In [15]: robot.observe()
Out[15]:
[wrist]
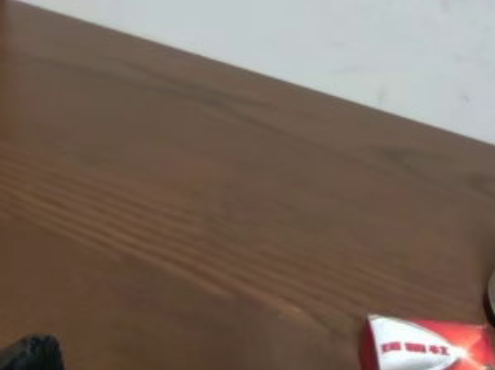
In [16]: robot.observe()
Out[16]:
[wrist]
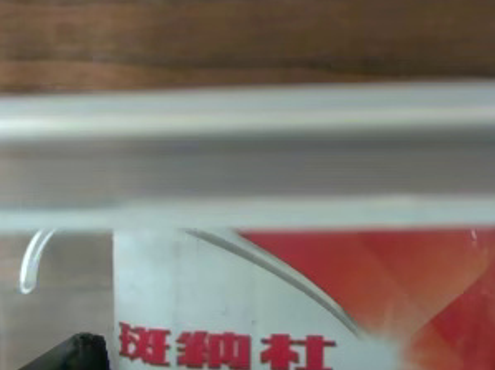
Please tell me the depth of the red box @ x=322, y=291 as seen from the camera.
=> About 0.077 m.
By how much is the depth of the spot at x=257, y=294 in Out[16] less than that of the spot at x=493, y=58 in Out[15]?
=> 0.446 m.
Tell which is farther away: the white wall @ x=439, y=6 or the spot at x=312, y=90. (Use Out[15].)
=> The spot at x=312, y=90.
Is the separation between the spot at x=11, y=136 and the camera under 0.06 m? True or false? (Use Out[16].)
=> False.
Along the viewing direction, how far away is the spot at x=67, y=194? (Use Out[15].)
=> About 0.403 m.
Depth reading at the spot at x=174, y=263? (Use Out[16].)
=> About 0.080 m.
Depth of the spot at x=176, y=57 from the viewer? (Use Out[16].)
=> About 0.122 m.
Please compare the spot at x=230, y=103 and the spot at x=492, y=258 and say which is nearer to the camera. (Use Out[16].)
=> The spot at x=492, y=258.
